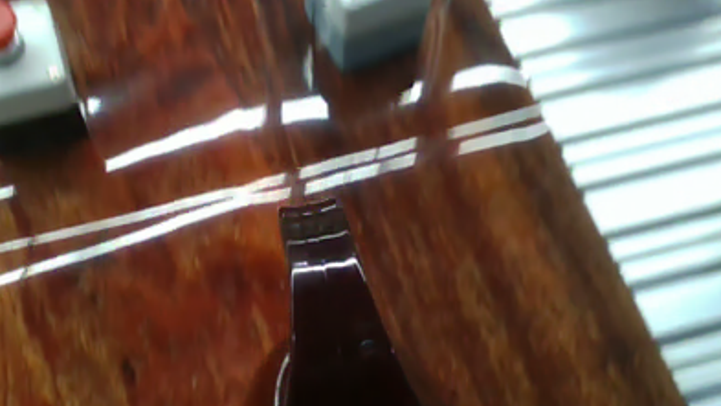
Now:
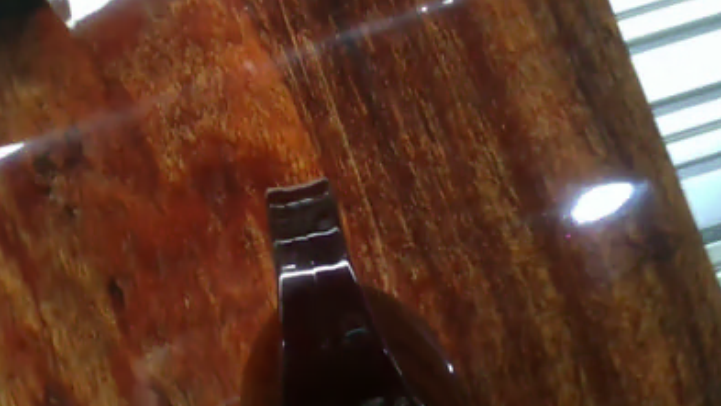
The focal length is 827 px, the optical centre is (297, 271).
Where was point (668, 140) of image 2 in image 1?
[621, 263]
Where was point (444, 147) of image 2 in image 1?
[428, 260]
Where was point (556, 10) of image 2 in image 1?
[519, 158]
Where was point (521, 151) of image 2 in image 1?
[495, 266]
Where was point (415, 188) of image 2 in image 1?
[402, 291]
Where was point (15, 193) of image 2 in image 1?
[47, 282]
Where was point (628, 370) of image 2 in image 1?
out of view
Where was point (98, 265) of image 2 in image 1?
[114, 346]
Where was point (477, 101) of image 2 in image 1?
[455, 224]
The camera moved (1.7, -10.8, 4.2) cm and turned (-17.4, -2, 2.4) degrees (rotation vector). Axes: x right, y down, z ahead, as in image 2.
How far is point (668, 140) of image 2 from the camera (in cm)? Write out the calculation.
In image 1: (621, 263)
Lens distortion: small
Corrected for the turn = (621, 263) rotated by (17.4, 2, -2.4) degrees = (667, -15)
Disparity in y = -15 - 140 = -155 px
Pixels from centre = -15 - 271 = -286 px
Depth = (focal length · move down - pixels from centre · move ahead) / disparity = (827 · (-10.8) - (-286) · 4.2) / (-155) = (-8931.6 - (-1201.2)) / (-155) = -7730.4 / (-155) = 49.9 cm
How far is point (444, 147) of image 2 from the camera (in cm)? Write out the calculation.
In image 1: (428, 260)
Lens distortion: small
Corrected for the turn = (428, 260) rotated by (17.4, 2, -2.4) degrees = (460, -8)
Disparity in y = -8 - 147 = -155 px
Pixels from centre = -8 - 271 = -279 px
Depth = (focal length · move down - pixels from centre · move ahead) / disparity = (827 · (-10.8) - (-279) · 4.2) / (-155) = (-8931.6 - (-1171.8)) / (-155) = -7759.8 / (-155) = 50.1 cm
